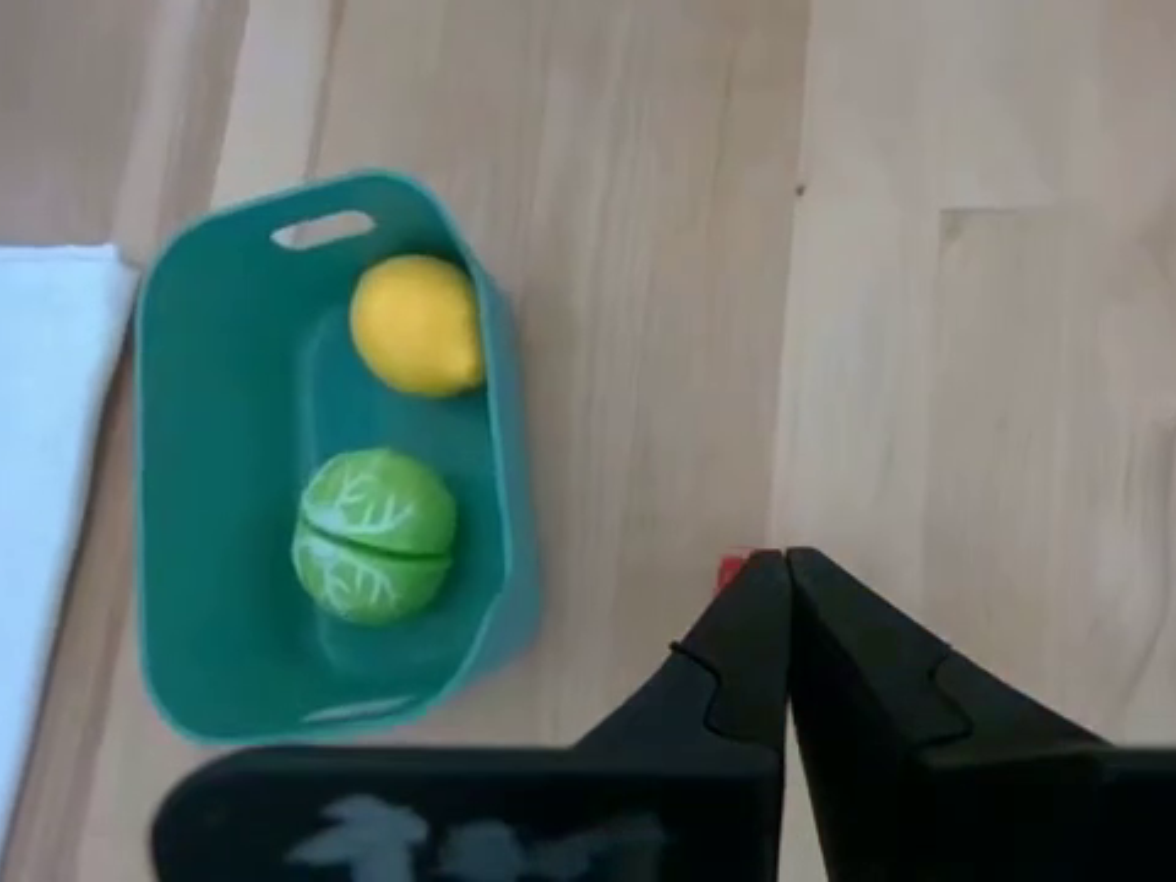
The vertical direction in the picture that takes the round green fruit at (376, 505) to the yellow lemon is up.
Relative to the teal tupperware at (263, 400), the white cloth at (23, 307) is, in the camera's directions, 0.12 meters to the left, 0.04 meters up and 0.04 meters forward.
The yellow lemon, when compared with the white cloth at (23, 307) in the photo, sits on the right.
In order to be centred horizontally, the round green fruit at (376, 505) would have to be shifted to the right.
